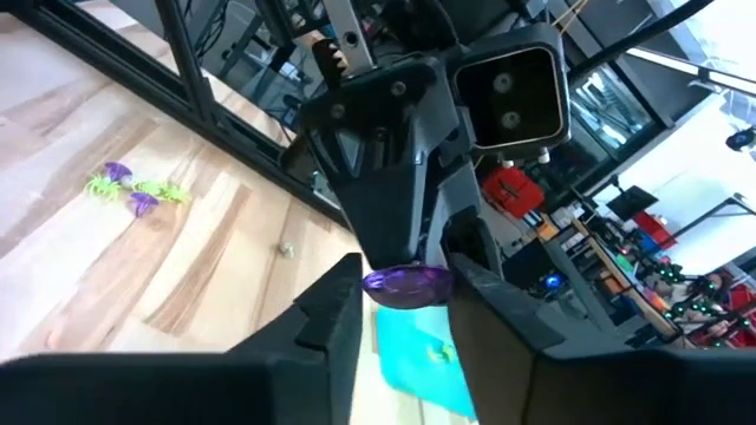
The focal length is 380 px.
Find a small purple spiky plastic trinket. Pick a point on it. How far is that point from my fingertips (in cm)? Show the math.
Where the fingertips would meet: at (413, 275), depth ≈ 10.9 cm
Small purple spiky plastic trinket: at (410, 287), depth ≈ 9.7 cm
Forward = object depth - fingertip depth = 9.7 - 10.9 = -1.2 cm
Right of the fingertips ≈ -0.2 cm
Down from the fingertips ≈ 0.1 cm
Distance = √(forward² + right² + down²) = √((-1.2)² + (-0.2)² + 0.1²) = 1.2 cm
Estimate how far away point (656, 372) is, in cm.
3.9
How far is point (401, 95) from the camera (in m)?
0.139
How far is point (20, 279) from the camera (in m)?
0.254
